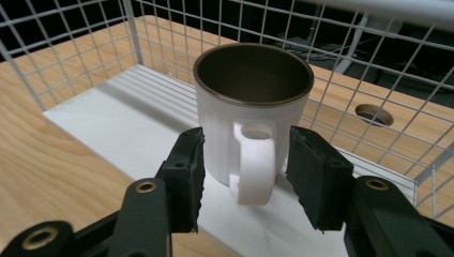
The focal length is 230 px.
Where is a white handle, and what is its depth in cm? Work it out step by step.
Location: (251, 184)
Endpoints: (250, 205), (255, 122)
Size in the image = √((255 - 250)² + (205 - 122)²) = 83 px
Physical size ≈ 5.1 cm
Depth = focal length × physical size / size in the image = 230 × 5.1 / 83 = 14.1 cm
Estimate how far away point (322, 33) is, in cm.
203.0
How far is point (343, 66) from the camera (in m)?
1.84
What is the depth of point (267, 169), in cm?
13.0
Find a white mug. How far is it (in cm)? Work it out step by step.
Location: (254, 79)
Endpoints: (215, 178), (264, 45)
Size in the image = √((264 - 215)² + (178 - 45)²) = 142 px
Physical size ≈ 12.5 cm
Depth = focal length × physical size / size in the image = 230 × 12.5 / 142 = 20.2 cm
